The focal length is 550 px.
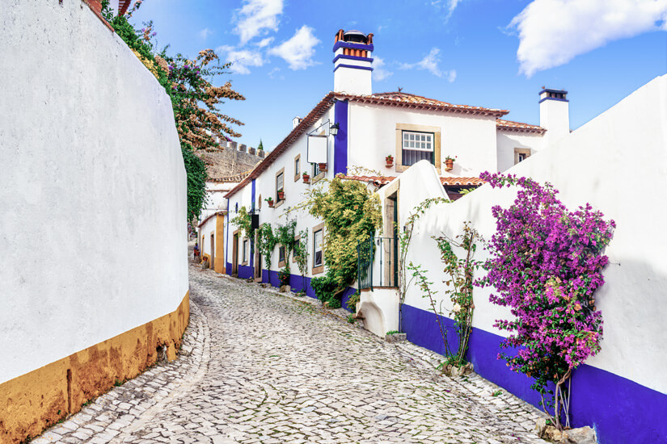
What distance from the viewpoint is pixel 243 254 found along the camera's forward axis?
82.4 feet

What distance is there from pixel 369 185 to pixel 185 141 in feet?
14.4

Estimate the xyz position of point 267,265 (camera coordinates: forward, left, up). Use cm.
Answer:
(2106, 255, -166)

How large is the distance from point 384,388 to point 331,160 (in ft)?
30.2

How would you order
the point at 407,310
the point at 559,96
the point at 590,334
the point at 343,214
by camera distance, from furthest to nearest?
the point at 559,96 → the point at 343,214 → the point at 407,310 → the point at 590,334

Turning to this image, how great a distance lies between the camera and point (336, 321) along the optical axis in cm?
1184

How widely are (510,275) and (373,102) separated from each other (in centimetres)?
1053

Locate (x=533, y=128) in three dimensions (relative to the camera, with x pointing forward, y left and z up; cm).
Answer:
(1702, -619, 290)

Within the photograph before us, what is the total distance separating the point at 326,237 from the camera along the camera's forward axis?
13.5 meters

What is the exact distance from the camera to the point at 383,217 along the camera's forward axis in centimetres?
1113

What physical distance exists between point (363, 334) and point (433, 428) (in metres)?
5.36

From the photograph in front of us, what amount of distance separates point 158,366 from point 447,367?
3.81 meters

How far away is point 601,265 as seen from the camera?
4.50 m

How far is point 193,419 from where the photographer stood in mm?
5211

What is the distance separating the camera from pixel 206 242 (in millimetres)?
33031

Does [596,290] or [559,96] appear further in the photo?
[559,96]

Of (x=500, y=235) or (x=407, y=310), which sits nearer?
(x=500, y=235)

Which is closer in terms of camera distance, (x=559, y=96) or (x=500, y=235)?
(x=500, y=235)

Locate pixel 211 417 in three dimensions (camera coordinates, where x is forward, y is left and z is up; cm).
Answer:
(529, 118, -189)

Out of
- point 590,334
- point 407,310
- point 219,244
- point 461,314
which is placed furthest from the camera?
point 219,244

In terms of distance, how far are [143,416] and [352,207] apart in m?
7.53

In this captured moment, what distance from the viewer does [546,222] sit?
4750 millimetres

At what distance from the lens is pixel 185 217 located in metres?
10.7
